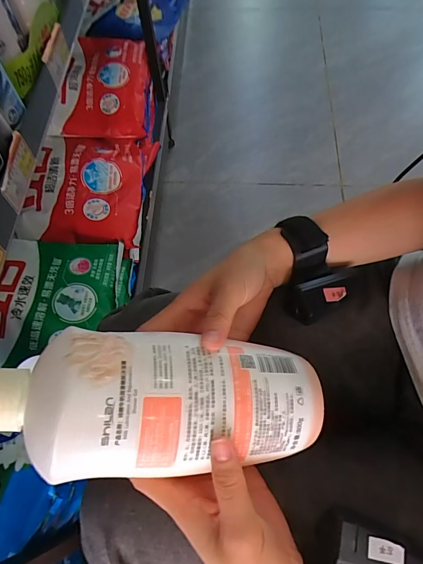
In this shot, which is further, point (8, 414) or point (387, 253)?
point (387, 253)

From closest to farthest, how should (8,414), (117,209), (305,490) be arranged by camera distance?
1. (8,414)
2. (305,490)
3. (117,209)

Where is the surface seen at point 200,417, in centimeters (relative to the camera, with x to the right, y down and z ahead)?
(-0.7, 8.3, 22.4)

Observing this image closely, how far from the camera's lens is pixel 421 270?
1.228ft

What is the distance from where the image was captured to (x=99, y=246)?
0.659m

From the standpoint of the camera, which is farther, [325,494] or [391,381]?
[391,381]

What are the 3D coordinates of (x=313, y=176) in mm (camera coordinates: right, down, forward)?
(277, -286, 987)

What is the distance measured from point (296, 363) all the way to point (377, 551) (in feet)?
0.408

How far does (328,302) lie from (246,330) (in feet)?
0.249

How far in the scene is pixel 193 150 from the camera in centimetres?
106.9

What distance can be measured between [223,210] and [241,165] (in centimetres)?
16.5

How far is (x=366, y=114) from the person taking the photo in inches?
42.89

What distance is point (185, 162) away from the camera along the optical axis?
1049mm

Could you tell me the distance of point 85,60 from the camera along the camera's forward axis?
83.2 cm

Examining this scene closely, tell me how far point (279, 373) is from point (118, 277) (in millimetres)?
451

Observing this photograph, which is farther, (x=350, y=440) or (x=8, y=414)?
(x=350, y=440)

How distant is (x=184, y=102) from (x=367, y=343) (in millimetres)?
991

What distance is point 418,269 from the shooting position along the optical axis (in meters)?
0.379

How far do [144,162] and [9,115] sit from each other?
440 millimetres

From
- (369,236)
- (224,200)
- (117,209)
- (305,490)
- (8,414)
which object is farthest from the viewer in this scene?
(224,200)

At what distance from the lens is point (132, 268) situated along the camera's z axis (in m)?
0.690

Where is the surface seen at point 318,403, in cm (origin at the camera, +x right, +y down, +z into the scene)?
(7.5, 8.5, 25.7)

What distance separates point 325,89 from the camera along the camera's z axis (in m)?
1.125
